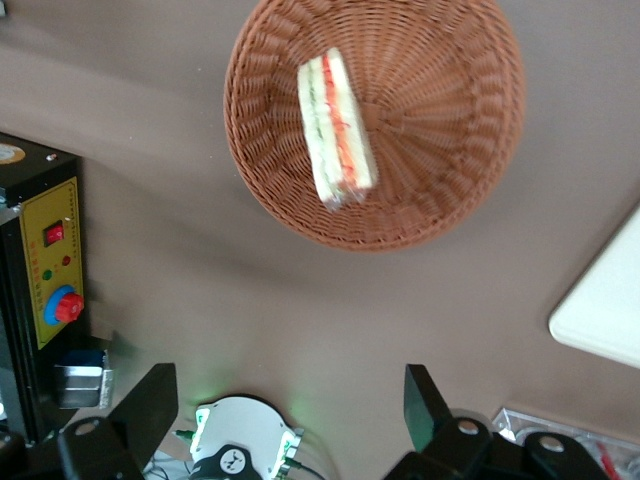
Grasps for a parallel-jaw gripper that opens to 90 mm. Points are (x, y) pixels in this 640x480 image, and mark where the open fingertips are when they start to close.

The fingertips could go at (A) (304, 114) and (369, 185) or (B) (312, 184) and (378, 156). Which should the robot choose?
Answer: B

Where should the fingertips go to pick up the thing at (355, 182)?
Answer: [[292, 162], [385, 139]]

